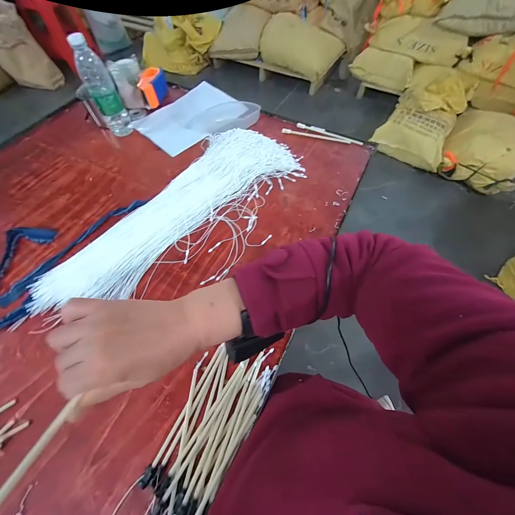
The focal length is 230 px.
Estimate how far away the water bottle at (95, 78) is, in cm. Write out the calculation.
Edge pixels: (74, 33), (122, 137)
Real size ≈ 29.2 cm
Size in pixels = √((122 − 74)² + (137 − 33)²) = 115 px
Distance from the camera = focal length × real size ÷ size in pixels = 230 × 29.2 ÷ 115 = 58.4 cm
